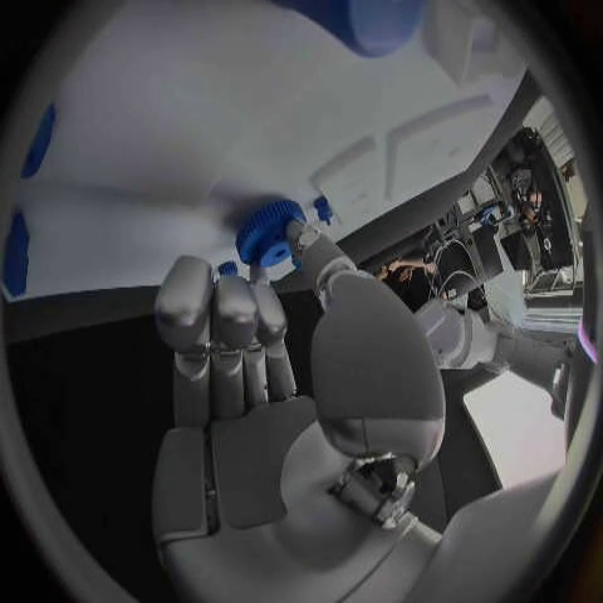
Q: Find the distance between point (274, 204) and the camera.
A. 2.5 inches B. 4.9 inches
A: B
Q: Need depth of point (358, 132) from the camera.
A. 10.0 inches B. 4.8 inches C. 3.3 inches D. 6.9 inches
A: C
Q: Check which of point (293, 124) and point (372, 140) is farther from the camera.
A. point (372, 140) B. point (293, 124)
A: A
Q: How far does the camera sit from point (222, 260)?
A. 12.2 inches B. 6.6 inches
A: B
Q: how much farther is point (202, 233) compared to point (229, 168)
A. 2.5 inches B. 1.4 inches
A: B
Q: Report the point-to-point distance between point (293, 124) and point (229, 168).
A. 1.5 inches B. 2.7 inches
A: A
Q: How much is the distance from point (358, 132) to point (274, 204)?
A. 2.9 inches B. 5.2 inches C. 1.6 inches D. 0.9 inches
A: A
